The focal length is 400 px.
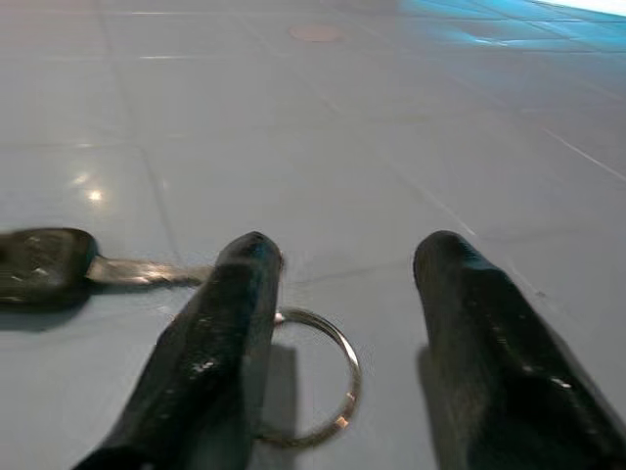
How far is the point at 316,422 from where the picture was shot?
10.9 cm

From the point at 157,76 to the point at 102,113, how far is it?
0.195ft

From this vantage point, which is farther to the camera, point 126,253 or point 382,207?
point 382,207

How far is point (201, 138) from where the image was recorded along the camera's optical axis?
0.215 meters

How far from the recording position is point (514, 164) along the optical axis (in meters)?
0.228

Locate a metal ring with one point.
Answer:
(319, 377)

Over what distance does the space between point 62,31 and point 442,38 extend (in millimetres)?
347

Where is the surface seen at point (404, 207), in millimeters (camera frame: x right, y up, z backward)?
(43, 10, -186)

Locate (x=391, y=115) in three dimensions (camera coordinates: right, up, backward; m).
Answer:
(0.052, 0.074, -0.260)

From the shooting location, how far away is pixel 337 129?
237 millimetres

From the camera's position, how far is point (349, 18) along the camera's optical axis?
16.84 inches

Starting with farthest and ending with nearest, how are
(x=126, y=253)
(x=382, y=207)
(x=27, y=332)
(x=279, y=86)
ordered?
(x=279, y=86) → (x=382, y=207) → (x=126, y=253) → (x=27, y=332)

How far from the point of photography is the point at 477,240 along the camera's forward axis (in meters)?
0.174

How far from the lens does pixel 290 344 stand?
0.414 ft

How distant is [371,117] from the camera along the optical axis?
0.253 meters

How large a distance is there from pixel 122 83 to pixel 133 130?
65 mm

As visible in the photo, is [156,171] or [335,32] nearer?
[156,171]

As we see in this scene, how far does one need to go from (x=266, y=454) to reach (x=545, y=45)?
1.631 feet
